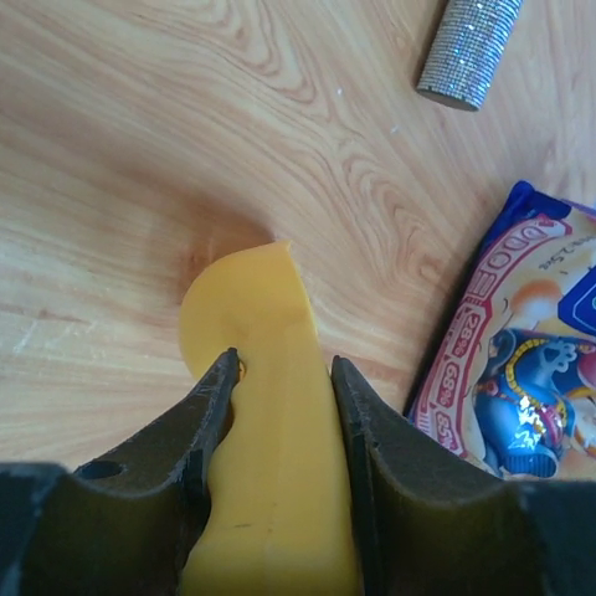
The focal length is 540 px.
[INFO] L/R of the silver glitter cylinder w.r.t. gripper: Right
[INFO] the silver glitter cylinder forward distance from tips along the tool axis: 218 mm
